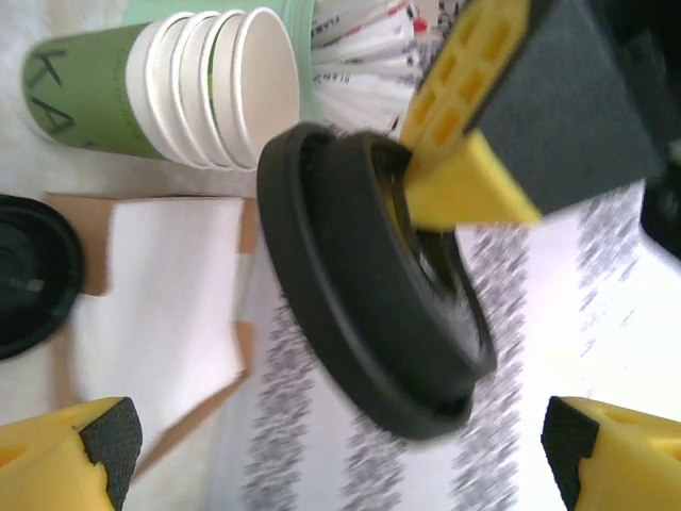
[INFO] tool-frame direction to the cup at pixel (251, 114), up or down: Up.
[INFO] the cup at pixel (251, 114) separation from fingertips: 171 mm.
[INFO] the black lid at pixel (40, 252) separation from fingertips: 240 mm.
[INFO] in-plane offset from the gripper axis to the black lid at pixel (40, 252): Left by 179 mm; down by 31 mm.
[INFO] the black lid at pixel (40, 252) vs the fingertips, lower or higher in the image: Higher.
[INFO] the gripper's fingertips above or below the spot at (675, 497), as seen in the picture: Above.
